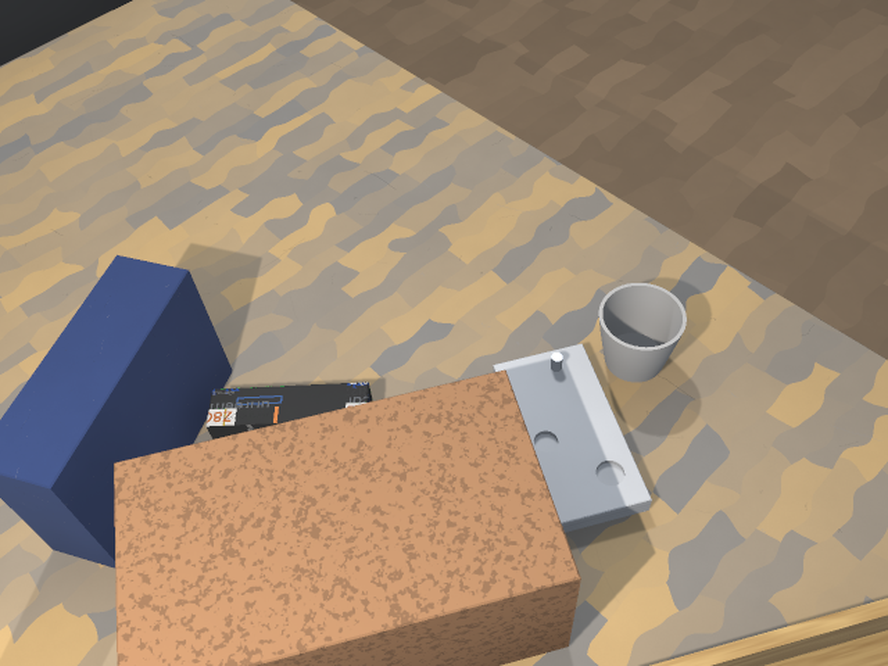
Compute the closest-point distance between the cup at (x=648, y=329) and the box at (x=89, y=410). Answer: 22 centimetres
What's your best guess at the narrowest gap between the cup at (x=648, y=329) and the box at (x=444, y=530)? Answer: 8 centimetres
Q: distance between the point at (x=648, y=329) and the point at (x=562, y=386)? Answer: 7 centimetres
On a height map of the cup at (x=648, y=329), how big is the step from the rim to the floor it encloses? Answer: 4 centimetres
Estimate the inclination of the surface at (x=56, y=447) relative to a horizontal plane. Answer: 0 degrees
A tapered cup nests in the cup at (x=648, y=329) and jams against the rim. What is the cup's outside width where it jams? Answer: 4 centimetres
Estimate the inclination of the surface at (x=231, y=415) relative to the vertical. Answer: 90 degrees
